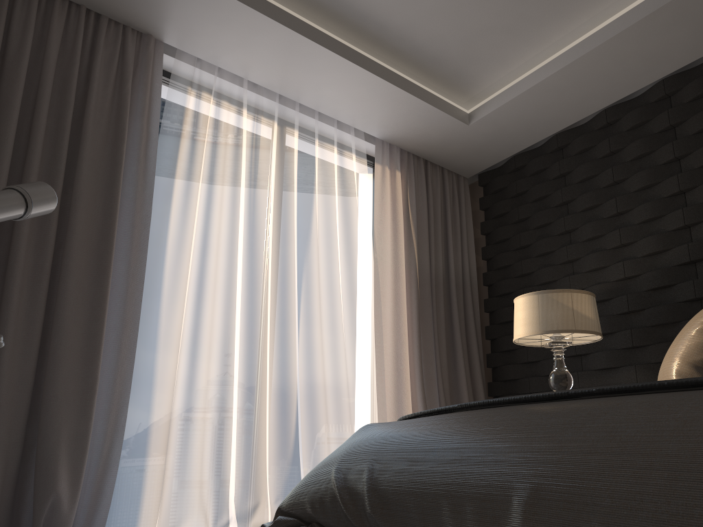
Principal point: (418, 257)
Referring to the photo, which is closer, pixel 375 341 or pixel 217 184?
pixel 217 184

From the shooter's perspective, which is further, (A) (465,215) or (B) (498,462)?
(A) (465,215)

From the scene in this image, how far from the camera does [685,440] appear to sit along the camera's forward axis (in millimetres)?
850

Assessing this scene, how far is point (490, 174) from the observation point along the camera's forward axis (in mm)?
4623

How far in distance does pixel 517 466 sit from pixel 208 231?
2463 millimetres

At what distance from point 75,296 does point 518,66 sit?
2693mm

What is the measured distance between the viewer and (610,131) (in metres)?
3.78

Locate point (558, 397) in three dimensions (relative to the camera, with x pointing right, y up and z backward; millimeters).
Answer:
(316, -316, -1360)

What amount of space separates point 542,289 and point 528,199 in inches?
26.1

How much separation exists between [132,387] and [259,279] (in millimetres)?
826

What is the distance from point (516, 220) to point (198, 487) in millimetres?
2632

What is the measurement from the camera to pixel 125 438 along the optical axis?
263cm

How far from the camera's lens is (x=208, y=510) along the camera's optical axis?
2844mm

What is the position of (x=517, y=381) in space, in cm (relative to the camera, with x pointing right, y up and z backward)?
(67, -83, -405)

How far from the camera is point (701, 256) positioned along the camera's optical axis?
123 inches

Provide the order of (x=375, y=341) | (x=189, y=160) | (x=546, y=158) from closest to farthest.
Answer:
1. (x=189, y=160)
2. (x=375, y=341)
3. (x=546, y=158)

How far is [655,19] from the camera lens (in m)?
3.00

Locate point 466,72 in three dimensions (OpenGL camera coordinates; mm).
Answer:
(301, 1142, -3723)

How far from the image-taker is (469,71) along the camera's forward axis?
371cm

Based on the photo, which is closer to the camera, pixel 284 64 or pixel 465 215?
pixel 284 64

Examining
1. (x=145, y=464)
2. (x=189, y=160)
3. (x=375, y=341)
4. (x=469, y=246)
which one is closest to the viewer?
(x=145, y=464)

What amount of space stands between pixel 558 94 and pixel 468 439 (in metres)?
2.87

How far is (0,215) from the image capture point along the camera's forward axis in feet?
6.22
